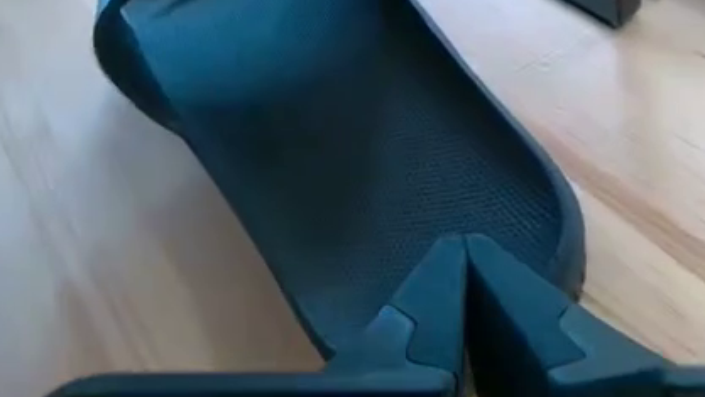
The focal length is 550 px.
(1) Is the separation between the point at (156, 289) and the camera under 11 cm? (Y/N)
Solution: N
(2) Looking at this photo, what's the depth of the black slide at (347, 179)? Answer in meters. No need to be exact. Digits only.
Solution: 0.18
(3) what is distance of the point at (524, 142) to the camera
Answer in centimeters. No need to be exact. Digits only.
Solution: 16
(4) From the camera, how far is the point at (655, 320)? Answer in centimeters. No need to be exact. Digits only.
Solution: 14
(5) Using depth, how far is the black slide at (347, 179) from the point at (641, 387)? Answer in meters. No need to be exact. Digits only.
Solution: 0.15
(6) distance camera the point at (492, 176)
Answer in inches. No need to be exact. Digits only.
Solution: 6
